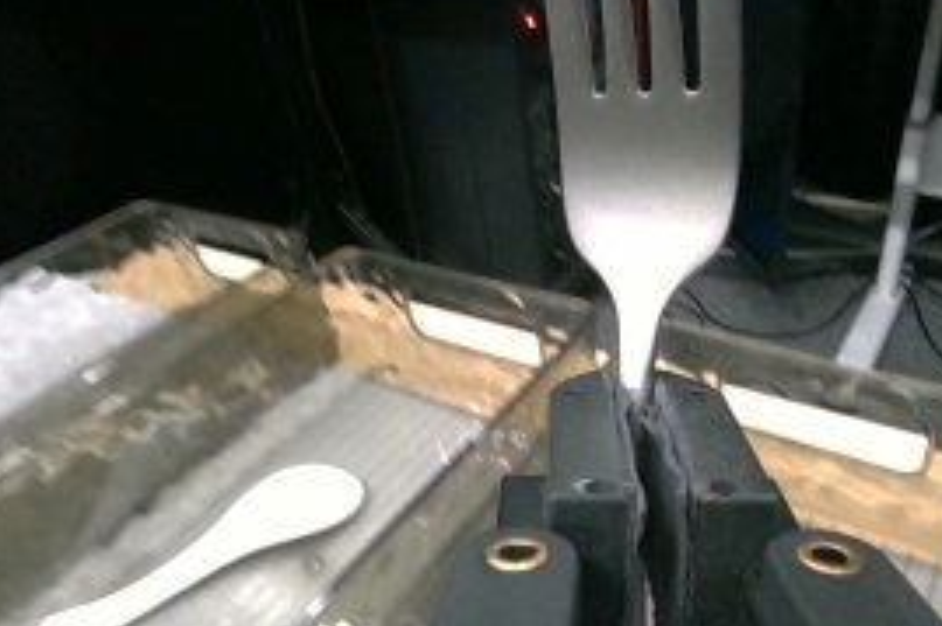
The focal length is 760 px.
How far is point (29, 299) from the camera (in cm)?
43.5
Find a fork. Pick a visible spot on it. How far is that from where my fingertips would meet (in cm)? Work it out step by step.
Where the fingertips would meet: pixel (612, 421), depth: about 11.2 cm
Fork: pixel (649, 138), depth: about 8.7 cm
Forward = object depth - fingertip depth = 8.7 - 11.2 = -2.5 cm
Right of the fingertips: about 0.2 cm
Down from the fingertips: about -3.4 cm
Distance = sqrt(forward^2 + right^2 + down^2) = sqrt((-2.5)^2 + 0.2^2 + (-3.4)^2) = 4.2 cm
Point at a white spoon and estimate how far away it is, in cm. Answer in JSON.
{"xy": [302, 498], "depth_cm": 34.2}
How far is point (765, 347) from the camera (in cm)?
29.2
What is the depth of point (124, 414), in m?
0.339
